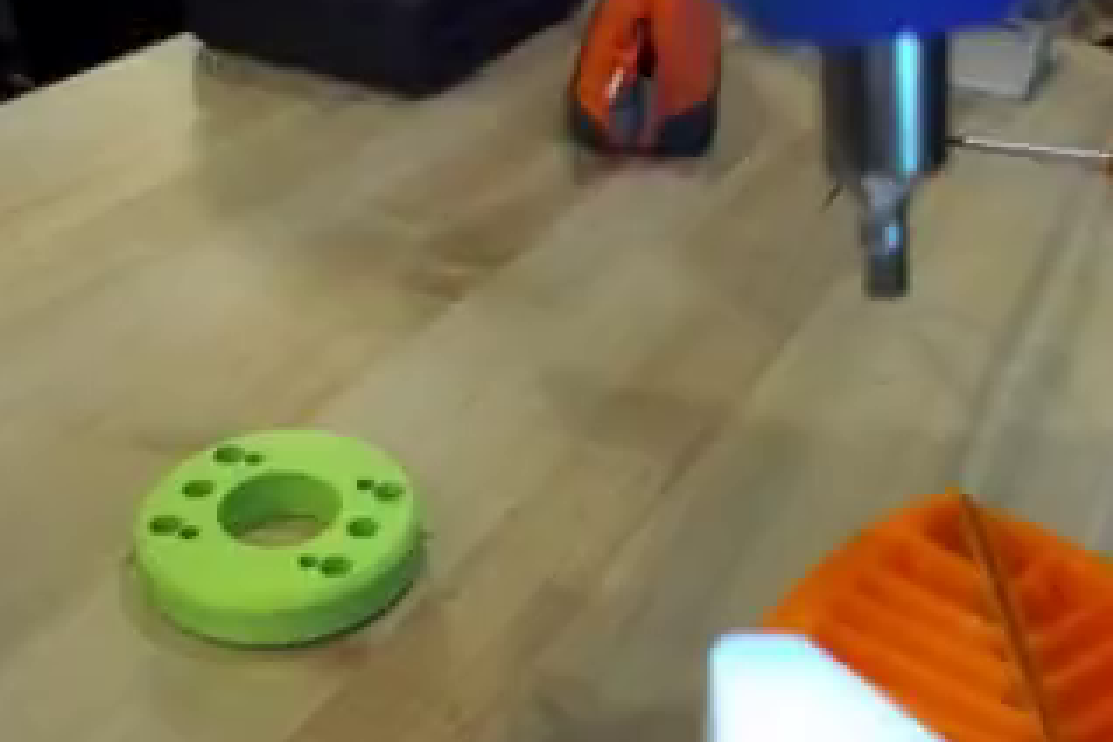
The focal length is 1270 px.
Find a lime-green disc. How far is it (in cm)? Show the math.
Location: (257, 586)
Edges: (136, 553), (418, 522)
Span in pixels = sqrt((418 - 136)^2 + (553 - 522)^2) = 284 px
True span ≈ 8.5 cm
Distance = focal length * true span / span in pixels = 1270 * 8.5 / 284 = 38.0 cm
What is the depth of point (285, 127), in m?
0.690
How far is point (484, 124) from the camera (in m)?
0.715
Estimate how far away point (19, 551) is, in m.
0.411
